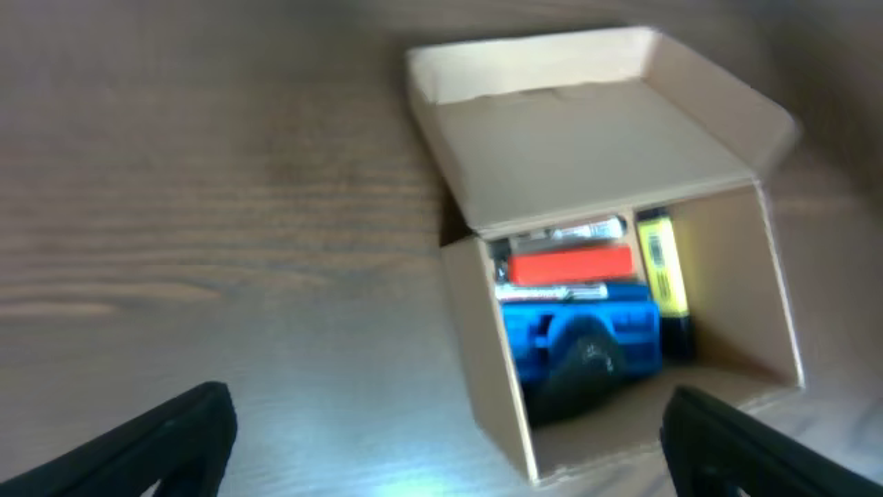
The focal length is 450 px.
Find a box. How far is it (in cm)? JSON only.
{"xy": [589, 123], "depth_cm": 32.0}
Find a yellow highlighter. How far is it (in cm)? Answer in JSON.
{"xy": [654, 221], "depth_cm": 35.8}
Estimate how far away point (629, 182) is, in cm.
27.0
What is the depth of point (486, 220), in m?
0.237
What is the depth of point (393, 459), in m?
0.315
